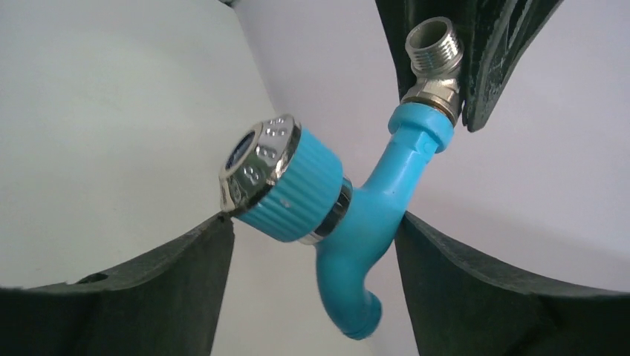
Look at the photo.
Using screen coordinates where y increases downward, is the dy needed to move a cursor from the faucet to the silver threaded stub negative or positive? Negative
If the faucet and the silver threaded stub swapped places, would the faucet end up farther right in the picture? Yes
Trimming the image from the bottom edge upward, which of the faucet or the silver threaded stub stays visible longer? The silver threaded stub
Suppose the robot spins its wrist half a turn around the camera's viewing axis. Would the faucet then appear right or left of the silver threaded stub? Right
